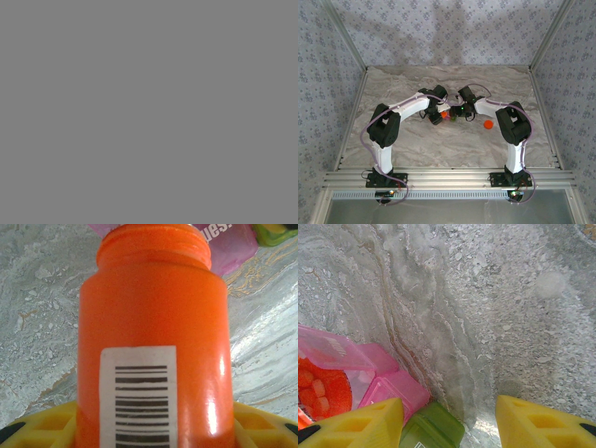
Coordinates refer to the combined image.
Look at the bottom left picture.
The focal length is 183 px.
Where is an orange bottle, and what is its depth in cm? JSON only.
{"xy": [153, 317], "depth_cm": 5.5}
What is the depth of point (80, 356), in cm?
6.6
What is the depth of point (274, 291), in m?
0.107
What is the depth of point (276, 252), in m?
0.100
